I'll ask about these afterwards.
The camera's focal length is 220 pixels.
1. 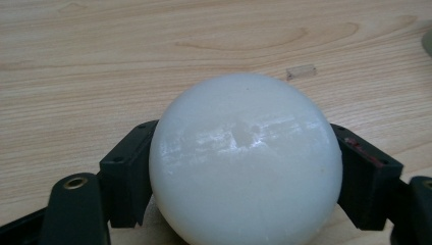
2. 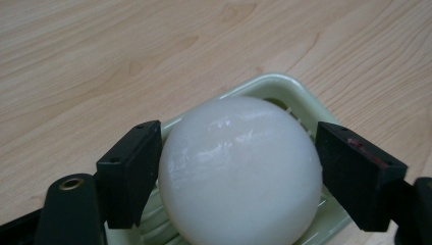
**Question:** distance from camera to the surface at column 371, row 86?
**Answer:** Approximately 16.2 cm

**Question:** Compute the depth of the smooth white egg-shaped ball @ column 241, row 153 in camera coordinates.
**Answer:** Approximately 7.1 cm

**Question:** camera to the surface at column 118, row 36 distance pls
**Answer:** Approximately 18.9 cm

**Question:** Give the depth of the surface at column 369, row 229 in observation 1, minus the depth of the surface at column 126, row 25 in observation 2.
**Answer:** -12.6 cm

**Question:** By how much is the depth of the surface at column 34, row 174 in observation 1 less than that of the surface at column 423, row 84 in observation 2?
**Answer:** 4.9 cm

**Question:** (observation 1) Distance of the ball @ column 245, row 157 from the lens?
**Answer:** Approximately 6.8 cm

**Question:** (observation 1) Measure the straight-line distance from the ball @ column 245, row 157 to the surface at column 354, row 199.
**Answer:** Approximately 4.1 cm

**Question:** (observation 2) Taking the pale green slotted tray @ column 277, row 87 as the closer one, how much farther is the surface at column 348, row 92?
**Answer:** Approximately 3.1 cm

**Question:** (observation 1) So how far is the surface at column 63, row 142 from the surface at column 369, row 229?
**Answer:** Approximately 14.4 cm

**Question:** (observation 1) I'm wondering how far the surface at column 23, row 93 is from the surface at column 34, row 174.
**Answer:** Approximately 5.7 cm

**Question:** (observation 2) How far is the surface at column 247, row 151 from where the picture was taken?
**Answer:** Approximately 7.2 cm

